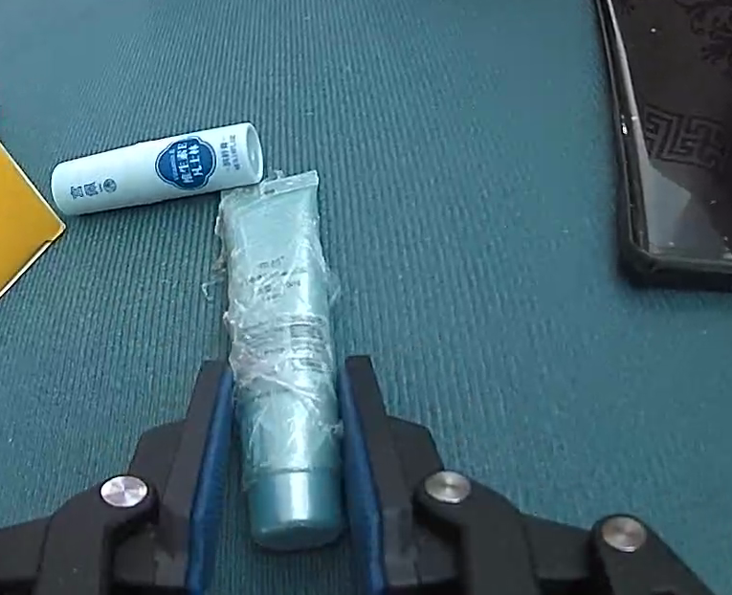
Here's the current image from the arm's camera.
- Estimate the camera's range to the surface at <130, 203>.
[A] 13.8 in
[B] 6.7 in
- B
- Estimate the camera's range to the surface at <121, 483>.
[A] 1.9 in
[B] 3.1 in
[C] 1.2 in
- B
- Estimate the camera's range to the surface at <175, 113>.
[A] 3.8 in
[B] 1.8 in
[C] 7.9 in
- C
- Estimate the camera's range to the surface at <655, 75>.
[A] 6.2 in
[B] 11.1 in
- A
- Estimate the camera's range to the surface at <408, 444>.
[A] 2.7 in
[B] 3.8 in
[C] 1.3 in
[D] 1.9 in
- B
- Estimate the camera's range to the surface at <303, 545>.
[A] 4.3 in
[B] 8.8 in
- A
